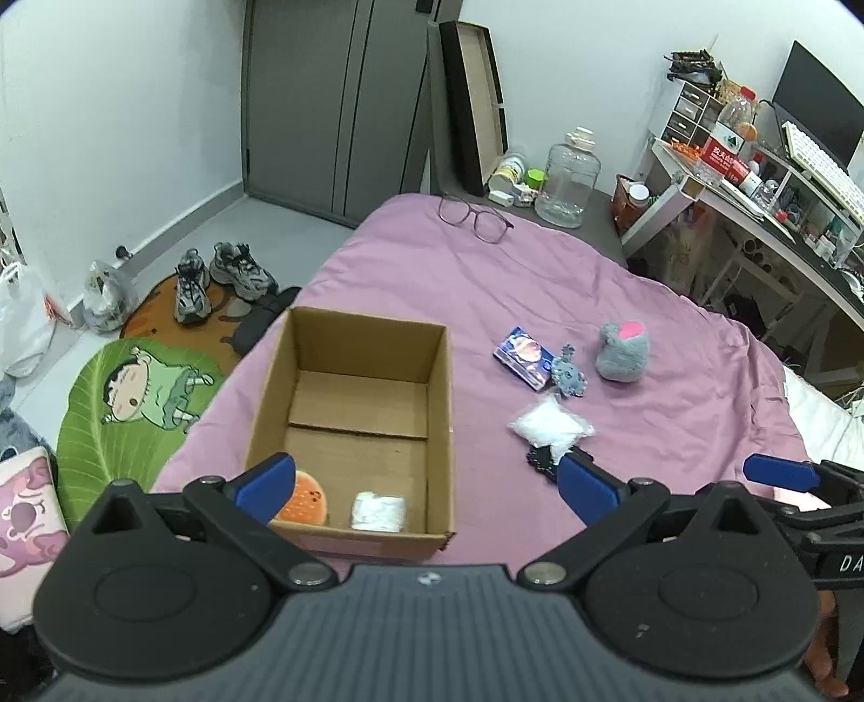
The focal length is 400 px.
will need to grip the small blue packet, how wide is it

71 millimetres

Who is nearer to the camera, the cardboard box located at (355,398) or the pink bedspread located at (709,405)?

the cardboard box

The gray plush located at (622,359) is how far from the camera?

459 millimetres

